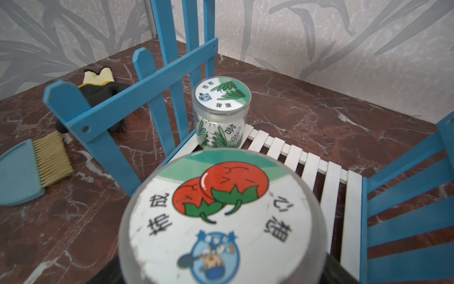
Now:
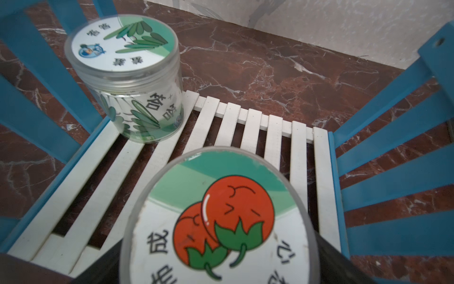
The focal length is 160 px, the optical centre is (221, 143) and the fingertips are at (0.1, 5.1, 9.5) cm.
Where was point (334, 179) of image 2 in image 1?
[362, 217]
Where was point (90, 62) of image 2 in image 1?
[204, 103]
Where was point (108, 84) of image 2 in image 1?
[209, 116]
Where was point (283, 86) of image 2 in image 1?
[325, 131]
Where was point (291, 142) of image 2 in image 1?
[325, 178]
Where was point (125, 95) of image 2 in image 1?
[216, 123]
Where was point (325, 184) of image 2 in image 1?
[352, 219]
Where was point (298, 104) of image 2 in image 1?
[337, 149]
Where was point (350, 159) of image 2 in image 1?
[379, 203]
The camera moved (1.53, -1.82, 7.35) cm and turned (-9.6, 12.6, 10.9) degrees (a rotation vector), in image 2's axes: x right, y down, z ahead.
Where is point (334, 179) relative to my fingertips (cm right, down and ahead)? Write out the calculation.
In image 1: (362, 217)
Lens distortion: small
With the camera's turn undone = (362, 217) rotated by (9.6, -12.6, -10.9) degrees = (311, 159)
Disparity in x = 311 - 334 = -23 px
Pixels from centre = 311 - 221 = 90 px
Depth = (focal length · move right - pixels from centre · move ahead) / disparity = (160 · 1.53 - 90 · 7.35) / (-23) = (244.8 - 661.5) / (-23) = -416.7 / (-23) = 18.1 cm
Right of the camera ≈ 12.8 cm
Down from the camera ≈ 3.8 cm
From the fingertips = (right, down, depth) - fingertips = (12.8, 3.8, 18.1) - (0.1, 5.1, 9.5) = (12.7, -1.3, 8.6) cm
Between the fingers? no
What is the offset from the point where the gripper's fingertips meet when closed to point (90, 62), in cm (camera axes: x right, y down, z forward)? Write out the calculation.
In image 1: (204, 103)
Lens distortion: small
With the camera's turn undone = (204, 103) rotated by (9.6, -12.6, -10.9) degrees = (154, 78)
Disparity in x = 154 - 90 = 64 px
Pixels from centre = 154 - 221 = -67 px
Depth = (focal length · move right - pixels from centre · move ahead) / disparity = (160 · 1.53 - (-67) · 7.35) / 64 = (244.8 - (-492.45)) / 64 = 737.25 / 64 = 11.5 cm
Right of the camera ≈ -9.5 cm
Down from the camera ≈ -5.5 cm
From the fingertips = (right, down, depth) - fingertips = (-9.5, -5.5, 11.5) - (0.1, 5.1, 9.5) = (-9.6, -10.6, 2.0) cm
Between the fingers? no
